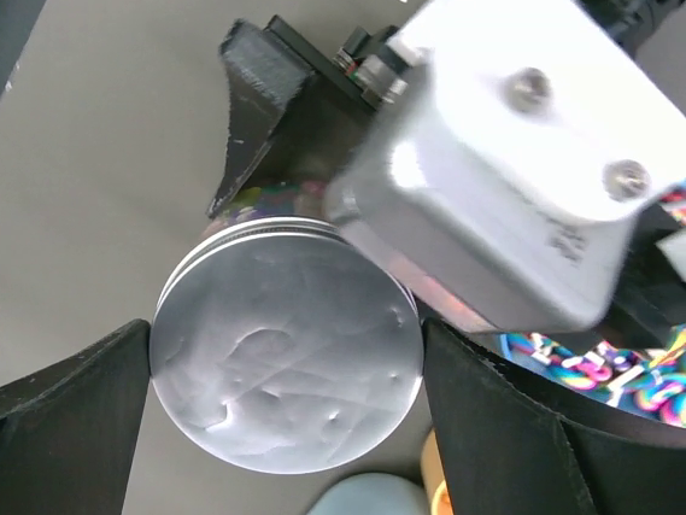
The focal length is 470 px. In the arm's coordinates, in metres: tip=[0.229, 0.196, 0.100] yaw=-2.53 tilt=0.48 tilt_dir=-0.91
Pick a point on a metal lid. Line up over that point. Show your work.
Metal lid: pixel (288, 345)
Going straight down, the gripper lands at: (288, 332)
Error right in the image ≈ 0.001 m
Error up in the image ≈ 0.001 m
Image right, in the arm's axes = (cos(yaw), sin(yaw)) = (cos(-2.53), sin(-2.53)) = (-0.819, -0.574)
Image up, in the arm's axes = (-sin(yaw), cos(yaw)) = (0.574, -0.819)
Move = error right × image right + error up × image up = 0.001 × (-0.819, -0.574) + 0.001 × (0.574, -0.819) = (0.000, -0.001) m
Target = tip + move = (0.229, 0.196) + (0.000, -0.001) = (0.229, 0.195) m
Distance to move = √(0.000² + (-0.001)²) = 0.001 m
Lined up before moving (within 0.02 m)? 0.001 < 0.02, so yes
